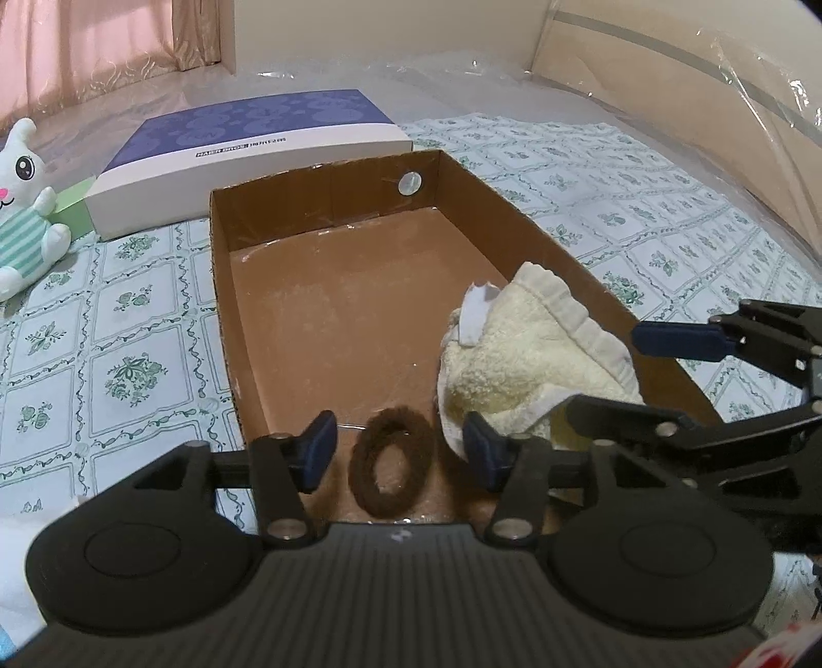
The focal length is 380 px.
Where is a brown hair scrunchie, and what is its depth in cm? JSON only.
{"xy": [400, 425], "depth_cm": 21.1}
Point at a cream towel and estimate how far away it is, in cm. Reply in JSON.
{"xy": [540, 351], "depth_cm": 15.1}
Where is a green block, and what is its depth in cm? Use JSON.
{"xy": [81, 221], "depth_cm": 30.4}
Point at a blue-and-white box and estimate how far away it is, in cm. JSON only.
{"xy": [161, 179], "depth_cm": 30.2}
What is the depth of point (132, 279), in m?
0.28
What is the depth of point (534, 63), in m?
1.32
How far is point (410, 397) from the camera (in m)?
0.23
